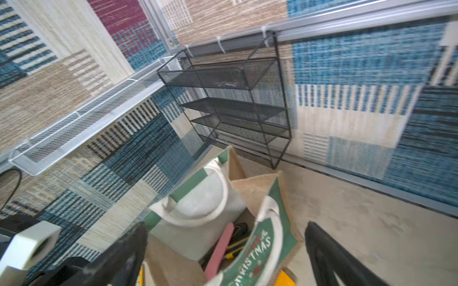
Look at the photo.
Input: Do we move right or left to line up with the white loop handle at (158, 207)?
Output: left
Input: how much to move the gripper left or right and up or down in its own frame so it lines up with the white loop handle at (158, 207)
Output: left by 13.3cm / down by 15.7cm
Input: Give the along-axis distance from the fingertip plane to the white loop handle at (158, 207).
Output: about 16.1cm
